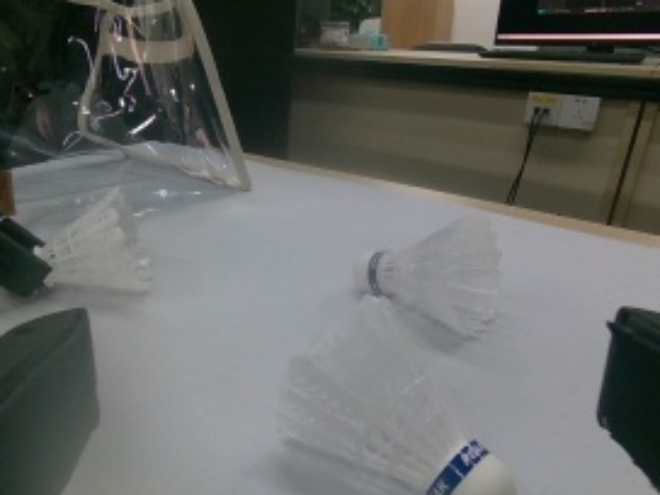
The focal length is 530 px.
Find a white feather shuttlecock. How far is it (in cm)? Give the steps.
Location: (95, 255)
Opposite edges: (51, 272), (137, 238)
Span in pixels = √((137 − 51)² + (272 − 238)²) = 92 px
Real span ≈ 5.3 cm
Distance from the camera = focal length × real span / span in pixels = 530 × 5.3 / 92 = 30.5 cm
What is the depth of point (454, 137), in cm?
136.0
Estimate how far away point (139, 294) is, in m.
0.314
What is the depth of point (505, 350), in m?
0.265
